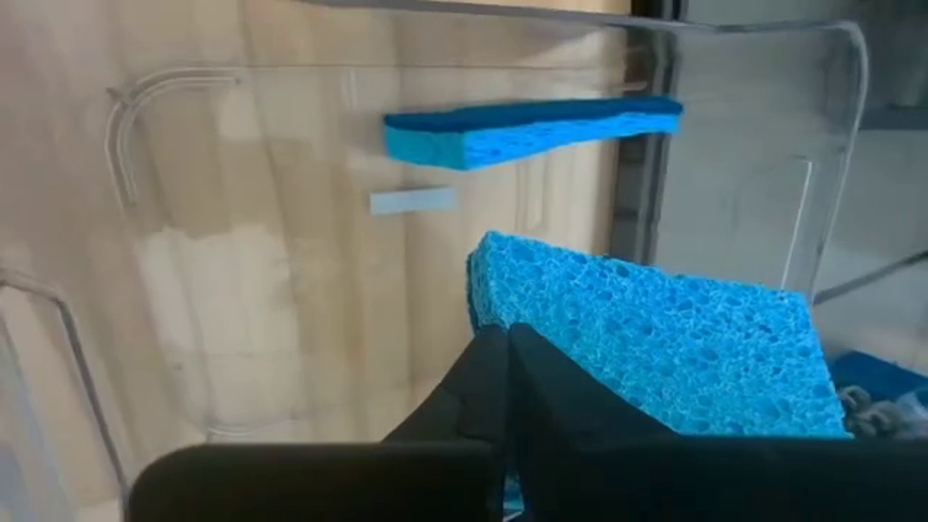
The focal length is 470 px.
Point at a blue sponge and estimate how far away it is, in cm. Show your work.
Position in the image: (698, 345)
Endpoints: (472, 309), (830, 381)
Apparent size = sqrt((830 - 472)**2 + (381 - 309)**2) = 365 px
True size ~ 9.4 cm
Depth = focal length * true size / apparent size = 470 * 9.4 / 365 = 12.1 cm
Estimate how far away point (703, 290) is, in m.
0.127
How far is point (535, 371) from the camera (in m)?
0.079
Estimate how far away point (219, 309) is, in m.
0.183
